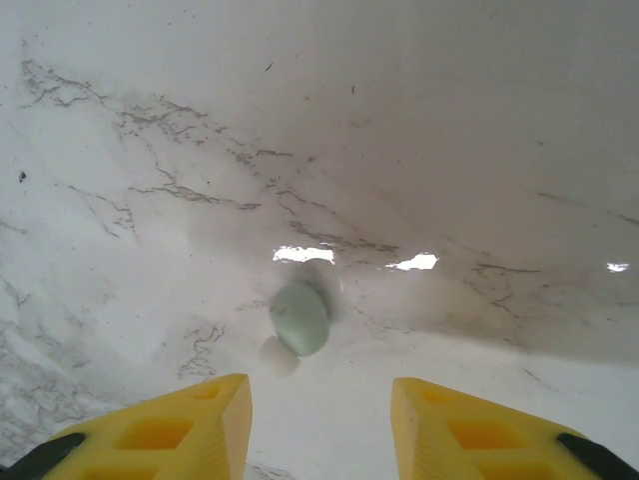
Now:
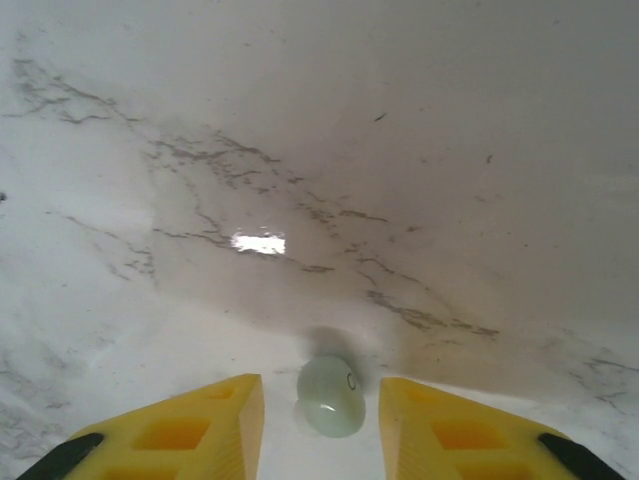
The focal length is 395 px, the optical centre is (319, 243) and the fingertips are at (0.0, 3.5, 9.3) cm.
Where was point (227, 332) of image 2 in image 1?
[195, 275]
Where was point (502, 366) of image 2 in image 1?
[408, 281]
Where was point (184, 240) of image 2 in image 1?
[151, 194]
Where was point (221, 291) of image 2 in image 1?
[184, 237]
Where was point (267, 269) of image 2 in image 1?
[213, 212]
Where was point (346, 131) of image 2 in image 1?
[248, 82]
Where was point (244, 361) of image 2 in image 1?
[211, 302]
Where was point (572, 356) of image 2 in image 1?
[461, 263]
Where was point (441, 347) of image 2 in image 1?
[357, 268]
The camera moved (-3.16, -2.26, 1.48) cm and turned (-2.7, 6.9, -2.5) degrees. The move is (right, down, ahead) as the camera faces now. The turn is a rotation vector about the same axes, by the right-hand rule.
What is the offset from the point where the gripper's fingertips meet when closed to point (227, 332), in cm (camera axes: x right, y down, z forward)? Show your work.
In image 1: (195, 275)
Lens distortion: small
With the camera's turn undone = (195, 275) rotated by (2.7, -6.9, 2.5) degrees = (140, 251)
Disparity in x = 140 - 227 = -87 px
Pixels from centre = 140 - 319 = -179 px
Depth = (focal length * move right - pixels from centre * move ahead) / disparity = (395 * (-3.16) - (-179) * 1.48) / (-87) = (-1248.2 - (-264.92)) / (-87) = -983.28 / (-87) = 11.3 cm
Right of the camera = (x - centre x) * depth / focal length = (227 - 319) * 11.3 / 395 = -2.6 cm
Down from the camera = (y - centre y) * depth / focal length = (332 - 243) * 11.3 / 395 = 2.5 cm
Offset = (right, down, depth) - fingertips = (-2.6, 2.5, 11.3) - (0.0, 3.5, 9.3) = (-2.6, -1.0, 2.0) cm
Between the fingers? no
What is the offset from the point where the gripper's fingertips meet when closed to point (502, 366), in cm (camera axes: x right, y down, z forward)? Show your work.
In image 1: (408, 281)
Lens distortion: small
With the camera's turn undone = (408, 281) rotated by (2.7, -6.9, 2.5) degrees = (358, 264)
Disparity in x = 358 - 502 = -144 px
Pixels from centre = 358 - 319 = 39 px
Depth = (focal length * move right - pixels from centre * move ahead) / disparity = (395 * (-3.16) - 39 * 1.48) / (-144) = (-1248.2 - 57.72) / (-144) = -1305.92 / (-144) = 9.1 cm
Right of the camera = (x - centre x) * depth / focal length = (502 - 319) * 9.1 / 395 = 4.2 cm
Down from the camera = (y - centre y) * depth / focal length = (366 - 243) * 9.1 / 395 = 2.8 cm
Offset = (right, down, depth) - fingertips = (4.2, 2.8, 9.1) - (0.0, 3.5, 9.3) = (4.2, -0.7, -0.2) cm
Between the fingers? maybe
